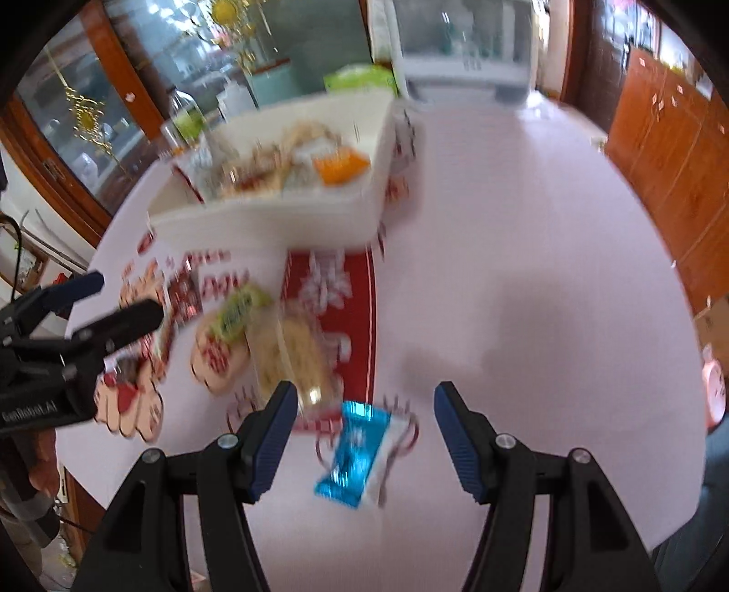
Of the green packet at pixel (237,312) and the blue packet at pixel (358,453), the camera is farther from the green packet.
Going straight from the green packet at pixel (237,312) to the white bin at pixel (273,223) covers 9.3 cm.
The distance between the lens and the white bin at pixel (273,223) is 24.6 cm.
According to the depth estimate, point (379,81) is 40.5 cm from the camera.
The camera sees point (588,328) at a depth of 20.4 cm.
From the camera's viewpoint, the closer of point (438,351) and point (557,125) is point (438,351).
